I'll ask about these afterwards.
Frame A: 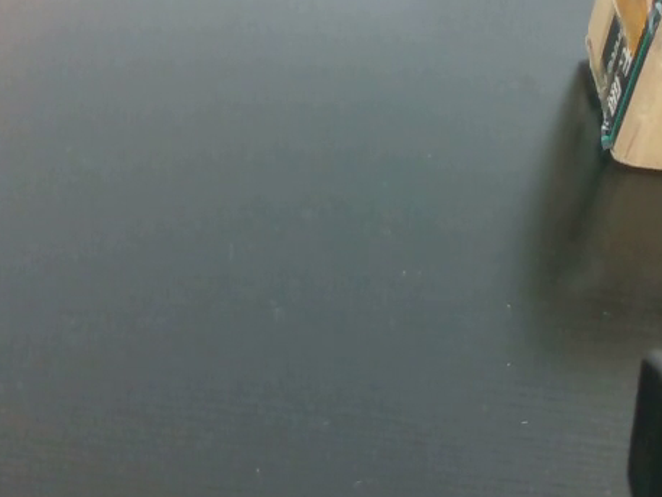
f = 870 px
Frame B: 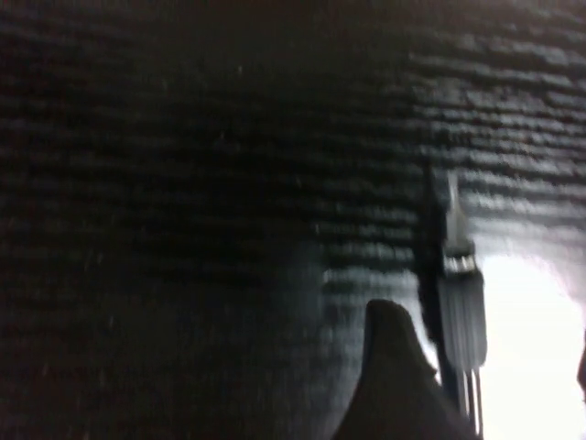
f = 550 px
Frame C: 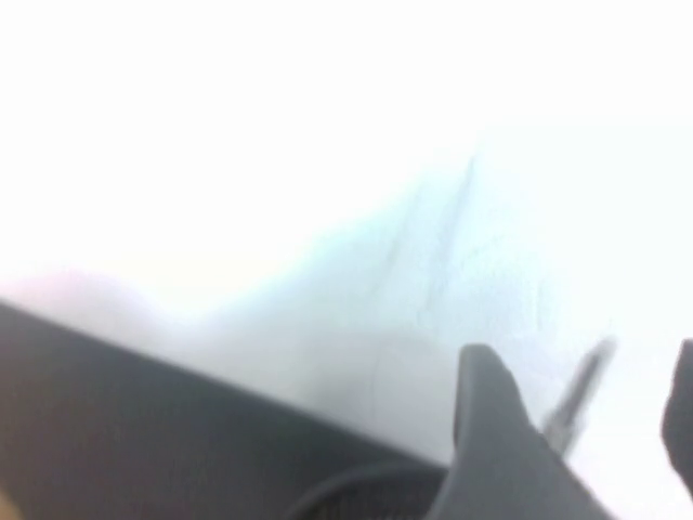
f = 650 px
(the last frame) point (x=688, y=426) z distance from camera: 11.9 centimetres.
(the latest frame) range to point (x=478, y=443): 8.2 centimetres.
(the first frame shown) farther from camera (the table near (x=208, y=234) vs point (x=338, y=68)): Point (x=338, y=68).
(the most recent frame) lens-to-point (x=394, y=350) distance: 28.9 centimetres.
